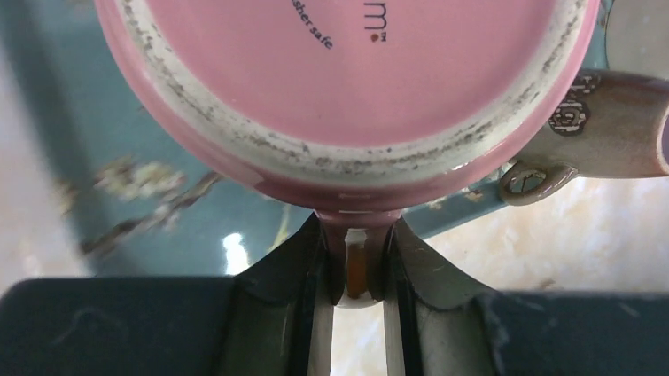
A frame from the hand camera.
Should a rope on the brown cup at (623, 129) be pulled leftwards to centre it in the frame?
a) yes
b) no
a
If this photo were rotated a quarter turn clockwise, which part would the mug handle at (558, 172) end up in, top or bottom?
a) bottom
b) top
a
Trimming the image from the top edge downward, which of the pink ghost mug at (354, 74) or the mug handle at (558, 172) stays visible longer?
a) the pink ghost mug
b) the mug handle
b
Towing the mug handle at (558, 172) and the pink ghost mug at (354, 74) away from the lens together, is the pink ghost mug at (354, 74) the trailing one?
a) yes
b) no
a
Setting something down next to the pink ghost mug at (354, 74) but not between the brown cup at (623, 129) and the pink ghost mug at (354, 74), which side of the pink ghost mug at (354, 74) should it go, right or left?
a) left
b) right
a
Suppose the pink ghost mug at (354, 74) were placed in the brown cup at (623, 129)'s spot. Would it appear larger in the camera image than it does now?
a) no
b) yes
a
